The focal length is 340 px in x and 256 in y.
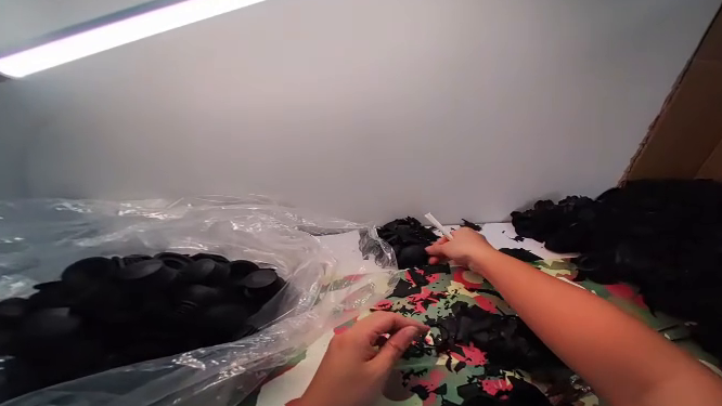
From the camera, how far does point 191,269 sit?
0.381 m

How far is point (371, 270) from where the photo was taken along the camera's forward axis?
49.4 centimetres

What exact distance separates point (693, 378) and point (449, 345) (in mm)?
233

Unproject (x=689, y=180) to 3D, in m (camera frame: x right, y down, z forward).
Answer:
(0.558, -0.056, 0.464)

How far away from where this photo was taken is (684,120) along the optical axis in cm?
41.9

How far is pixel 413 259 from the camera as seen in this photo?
49.8 cm

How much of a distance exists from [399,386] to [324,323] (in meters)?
0.120

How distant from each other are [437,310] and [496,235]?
0.228m

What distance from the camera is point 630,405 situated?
0.183 metres

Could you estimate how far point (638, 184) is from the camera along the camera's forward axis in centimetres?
50.5

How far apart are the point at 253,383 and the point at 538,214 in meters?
0.456

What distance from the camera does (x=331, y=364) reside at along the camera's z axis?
11.24 inches

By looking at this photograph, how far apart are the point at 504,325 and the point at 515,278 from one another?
8.0cm

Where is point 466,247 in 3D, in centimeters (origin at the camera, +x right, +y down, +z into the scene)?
(13.1, 7.5, 40.4)

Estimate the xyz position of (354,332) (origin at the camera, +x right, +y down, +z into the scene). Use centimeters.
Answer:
(-0.4, 14.9, 29.5)

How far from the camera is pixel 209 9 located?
0.281m

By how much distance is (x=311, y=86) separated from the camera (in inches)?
25.70
